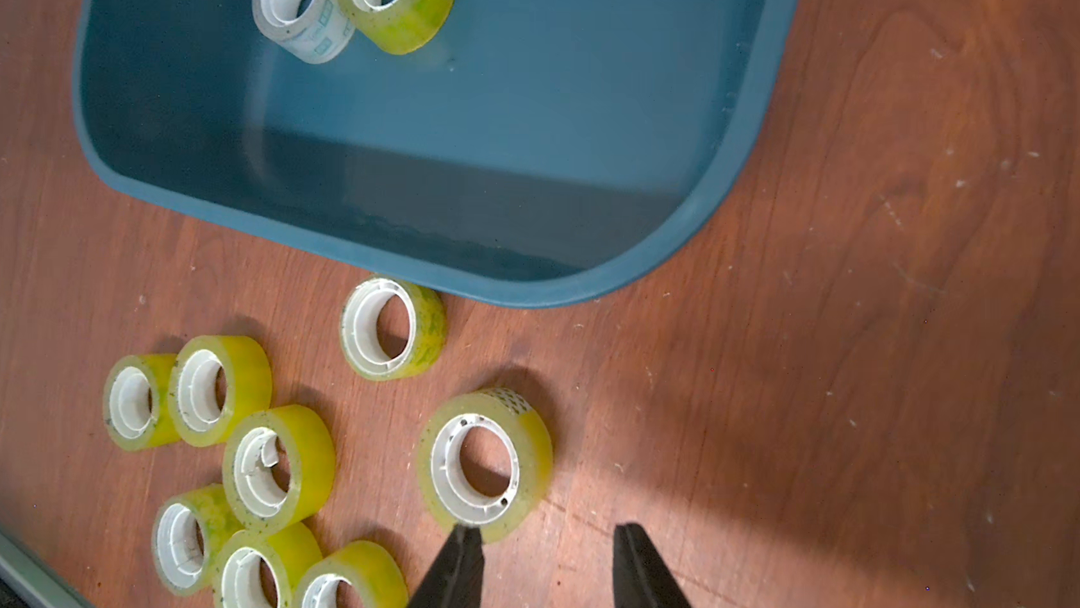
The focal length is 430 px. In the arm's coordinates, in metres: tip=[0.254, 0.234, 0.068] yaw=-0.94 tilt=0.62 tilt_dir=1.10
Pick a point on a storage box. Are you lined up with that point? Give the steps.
Storage box: pixel (522, 129)
Where the gripper would land if lowered straight down: (612, 478)
Gap right in the image ≈ -0.033 m
Gap up in the image ≈ 0.121 m
Image right, in the arm's axes = (cos(yaw), sin(yaw)) = (cos(-0.94), sin(-0.94)) = (0.590, -0.808)
Image up, in the arm's axes = (-sin(yaw), cos(yaw)) = (0.808, 0.590)
Move = gap right × image right + gap up × image up = -0.033 × (0.590, -0.808) + 0.121 × (0.808, 0.590) = (0.078, 0.098) m
New position = tip + move = (0.254, 0.234) + (0.078, 0.098) = (0.332, 0.332) m
Length of the move = √(0.078² + 0.098²) = 0.125 m
Lined up (within 0.02 m)? 0.125 ≥ 0.02, so no
